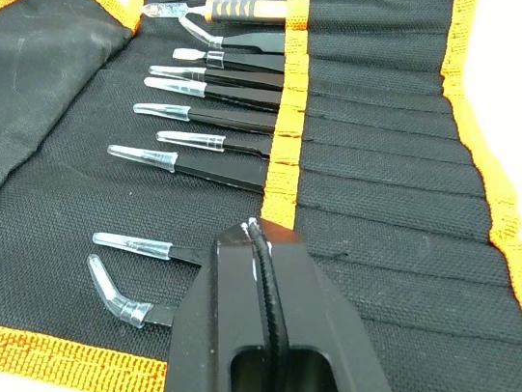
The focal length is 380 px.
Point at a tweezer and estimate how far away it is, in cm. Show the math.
Location: (257, 123)
Opposite edges: (134, 111), (275, 124)
Size in pixels = sqrt((275 - 134)^2 + (124 - 111)^2) = 142 px
Actual size ≈ 5.7 cm
Distance = focal length * actual size / size in pixels = 380 * 5.7 / 142 = 15.3 cm
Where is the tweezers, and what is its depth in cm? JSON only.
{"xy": [267, 42], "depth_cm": 17.2}
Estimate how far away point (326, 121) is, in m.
0.150
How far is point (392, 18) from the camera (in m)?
0.163
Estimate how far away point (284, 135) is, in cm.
13.9
